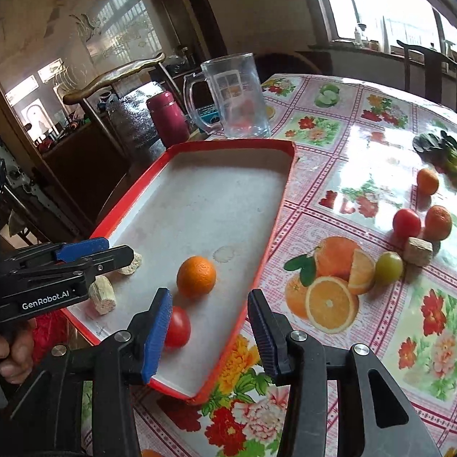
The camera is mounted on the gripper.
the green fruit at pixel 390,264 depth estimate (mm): 129
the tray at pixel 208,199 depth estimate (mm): 272
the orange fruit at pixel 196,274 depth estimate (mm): 171
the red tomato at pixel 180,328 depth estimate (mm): 152
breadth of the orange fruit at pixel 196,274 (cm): 3.2
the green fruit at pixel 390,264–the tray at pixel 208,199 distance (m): 0.213
